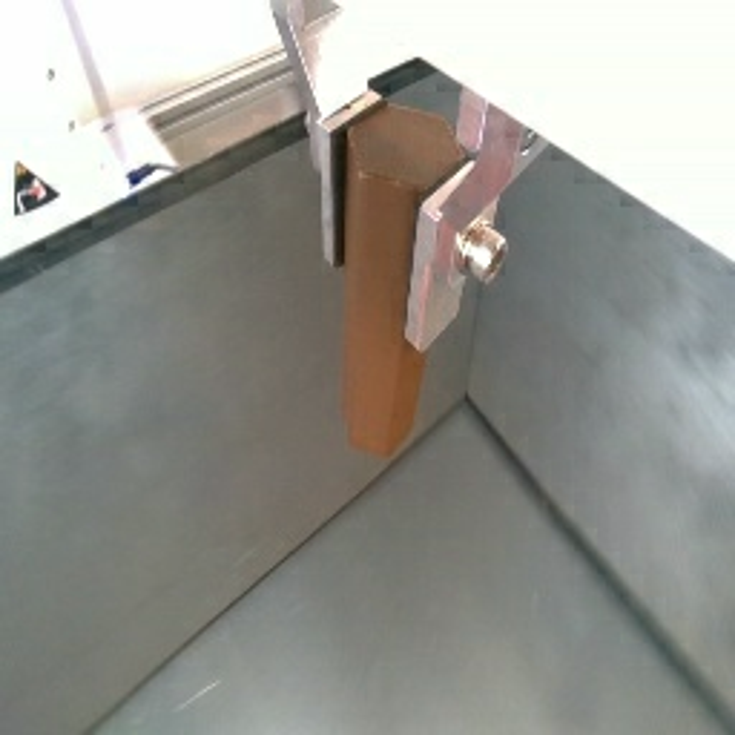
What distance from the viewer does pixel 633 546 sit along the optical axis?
0.33 metres

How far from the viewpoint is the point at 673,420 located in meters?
0.32

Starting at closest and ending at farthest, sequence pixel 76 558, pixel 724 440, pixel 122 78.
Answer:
pixel 76 558, pixel 724 440, pixel 122 78

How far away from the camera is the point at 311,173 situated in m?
0.33

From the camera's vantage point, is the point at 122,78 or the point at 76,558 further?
the point at 122,78

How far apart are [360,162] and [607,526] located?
0.32m

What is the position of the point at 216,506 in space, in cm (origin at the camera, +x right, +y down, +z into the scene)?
(-10.1, 7.3, 31.9)

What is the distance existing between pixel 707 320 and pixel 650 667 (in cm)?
19.0

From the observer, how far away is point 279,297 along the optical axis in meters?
0.33

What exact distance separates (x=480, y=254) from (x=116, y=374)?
0.840ft

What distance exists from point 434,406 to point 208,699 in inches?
9.61

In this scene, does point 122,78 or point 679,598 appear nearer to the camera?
point 679,598

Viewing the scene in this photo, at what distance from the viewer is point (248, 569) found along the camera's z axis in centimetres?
33.3

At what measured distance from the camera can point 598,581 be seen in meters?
0.35

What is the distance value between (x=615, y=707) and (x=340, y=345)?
0.897 feet

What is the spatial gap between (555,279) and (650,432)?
114mm

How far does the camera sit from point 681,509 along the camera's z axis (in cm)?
31.7

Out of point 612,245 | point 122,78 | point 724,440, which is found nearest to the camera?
point 724,440

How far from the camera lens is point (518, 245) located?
1.301ft

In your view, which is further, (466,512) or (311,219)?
(466,512)

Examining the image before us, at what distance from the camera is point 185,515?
31.0cm

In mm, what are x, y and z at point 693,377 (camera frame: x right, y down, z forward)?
(239, 4, 318)

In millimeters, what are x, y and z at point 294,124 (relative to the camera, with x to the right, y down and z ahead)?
(-50, -142, 344)
